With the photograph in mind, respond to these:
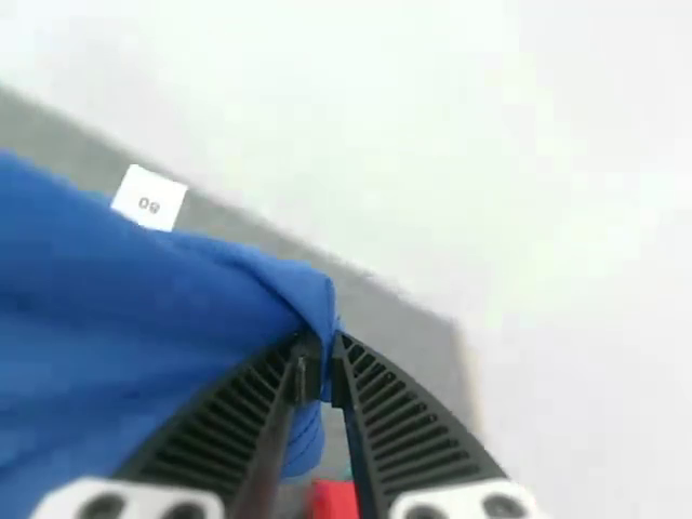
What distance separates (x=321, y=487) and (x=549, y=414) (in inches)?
13.17

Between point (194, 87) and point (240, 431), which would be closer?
point (240, 431)

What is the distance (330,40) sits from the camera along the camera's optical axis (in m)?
0.484

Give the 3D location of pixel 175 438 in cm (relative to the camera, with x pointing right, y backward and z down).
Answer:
(-3.2, -8.7, 3.2)

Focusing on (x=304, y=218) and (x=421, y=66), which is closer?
(x=421, y=66)

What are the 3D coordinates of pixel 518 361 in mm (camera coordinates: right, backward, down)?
(225, -684, 142)

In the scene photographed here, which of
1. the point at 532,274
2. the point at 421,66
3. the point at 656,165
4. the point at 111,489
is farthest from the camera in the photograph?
the point at 532,274

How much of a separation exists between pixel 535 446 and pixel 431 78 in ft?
1.514

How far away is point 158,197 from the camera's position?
21.26 inches

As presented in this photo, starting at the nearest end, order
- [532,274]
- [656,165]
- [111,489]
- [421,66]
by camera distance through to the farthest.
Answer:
1. [111,489]
2. [421,66]
3. [656,165]
4. [532,274]

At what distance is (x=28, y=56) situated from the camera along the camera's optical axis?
508 millimetres

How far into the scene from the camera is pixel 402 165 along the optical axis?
0.582 metres

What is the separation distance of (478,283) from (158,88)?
0.487m

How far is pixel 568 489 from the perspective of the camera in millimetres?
569

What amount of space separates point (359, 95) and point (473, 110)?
0.404ft

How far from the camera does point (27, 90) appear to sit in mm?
532

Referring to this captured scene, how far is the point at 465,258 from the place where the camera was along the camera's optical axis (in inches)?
26.89

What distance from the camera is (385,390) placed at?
0.341ft

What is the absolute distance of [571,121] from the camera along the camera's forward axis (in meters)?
0.525

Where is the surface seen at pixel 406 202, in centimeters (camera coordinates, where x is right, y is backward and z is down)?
(6.2, -61.9, -7.3)

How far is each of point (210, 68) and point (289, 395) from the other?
0.484m

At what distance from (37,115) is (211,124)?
17.2cm

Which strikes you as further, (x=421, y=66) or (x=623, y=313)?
(x=623, y=313)
